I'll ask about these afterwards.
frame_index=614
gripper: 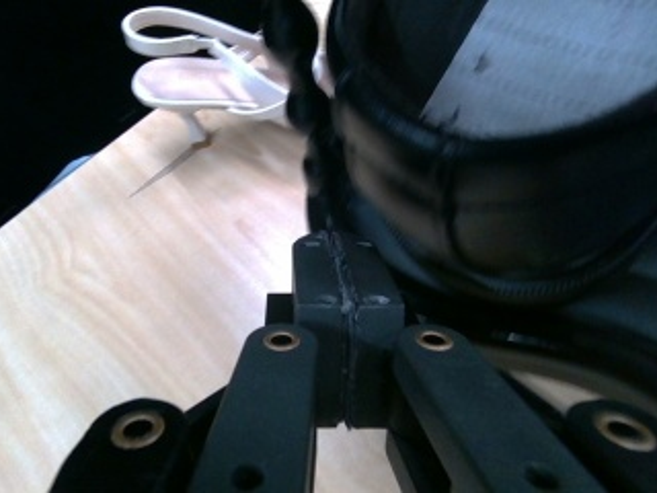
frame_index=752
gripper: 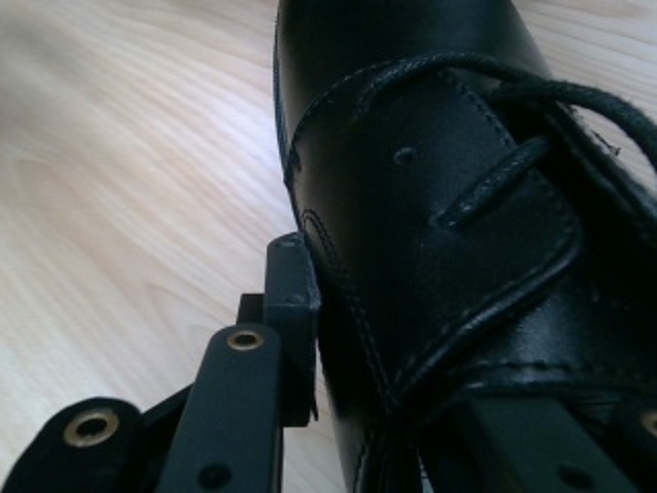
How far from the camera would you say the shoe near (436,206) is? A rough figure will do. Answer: 0.08 metres
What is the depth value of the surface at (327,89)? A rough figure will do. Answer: 0.10 metres
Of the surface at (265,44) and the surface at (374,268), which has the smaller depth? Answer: The surface at (374,268)
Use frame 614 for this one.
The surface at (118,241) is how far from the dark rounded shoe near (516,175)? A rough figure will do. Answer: 0.31 metres
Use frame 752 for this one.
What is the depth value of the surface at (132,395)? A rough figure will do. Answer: 0.19 metres
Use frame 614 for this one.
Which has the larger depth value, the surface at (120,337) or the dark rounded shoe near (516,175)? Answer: The surface at (120,337)
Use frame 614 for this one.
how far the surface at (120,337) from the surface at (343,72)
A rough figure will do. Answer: 0.26 metres
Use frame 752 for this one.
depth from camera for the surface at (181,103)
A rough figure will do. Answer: 0.24 metres
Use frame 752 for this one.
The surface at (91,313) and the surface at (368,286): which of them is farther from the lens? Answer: The surface at (91,313)
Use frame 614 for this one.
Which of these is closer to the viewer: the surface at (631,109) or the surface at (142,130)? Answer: The surface at (631,109)
